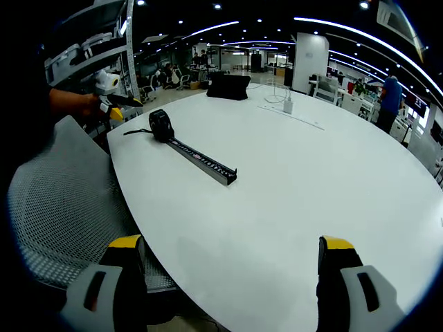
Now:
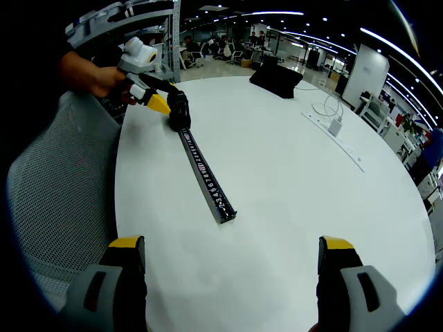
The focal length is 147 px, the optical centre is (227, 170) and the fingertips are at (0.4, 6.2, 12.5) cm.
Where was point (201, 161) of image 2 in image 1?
[195, 153]
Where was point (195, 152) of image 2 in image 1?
[187, 149]
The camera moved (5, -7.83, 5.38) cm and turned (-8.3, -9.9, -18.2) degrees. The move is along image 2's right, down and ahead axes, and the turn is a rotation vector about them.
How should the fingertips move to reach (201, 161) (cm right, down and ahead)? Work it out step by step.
Same point in image 1: (195, 153)
Lens distortion: small
Corrected for the turn = (195, 153) rotated by (8.3, 9.9, 18.2) degrees = (230, 126)
Disparity in y = 126 − 161 = -35 px
Pixels from centre = 126 − 170 = -44 px
Depth = (focal length × move down − pixels from centre × move ahead) / disparity = (147 × (-7.83) − (-44) × 5.38) / (-35) = (-1151.01 − (-236.72)) / (-35) = -914.29 / (-35) = 26.1 cm
Right of the camera = (x − centre x) × depth / focal length = (201 − 227) × 26.1 / 147 = -4.6 cm
Down from the camera = (y − centre y) × depth / focal length = (161 − 170) × 26.1 / 147 = -1.6 cm
From the fingertips = (right, down, depth) − fingertips = (-4.6, -1.6, 26.1) − (0.4, 6.2, 12.5) = (-5.0, -7.8, 13.6) cm
If I closed now, would that point be between the fingertips? no
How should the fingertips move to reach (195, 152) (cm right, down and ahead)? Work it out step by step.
Same point in image 1: (187, 149)
Lens distortion: small
Corrected for the turn = (187, 149) rotated by (8.3, 9.9, 18.2) degrees = (224, 120)
Disparity in y = 120 − 152 = -32 px
Pixels from centre = 120 − 170 = -50 px
Depth = (focal length × move down − pixels from centre × move ahead) / disparity = (147 × (-7.83) − (-50) × 5.38) / (-32) = (-1151.01 − (-269)) / (-32) = -882.01 / (-32) = 27.6 cm
Right of the camera = (x − centre x) × depth / focal length = (195 − 227) × 27.6 / 147 = -6.0 cm
Down from the camera = (y − centre y) × depth / focal length = (152 − 170) × 27.6 / 147 = -3.4 cm
From the fingertips = (right, down, depth) − fingertips = (-6.0, -3.4, 27.6) − (0.4, 6.2, 12.5) = (-6.4, -9.6, 15.1) cm
If I closed now, would that point be between the fingertips? no
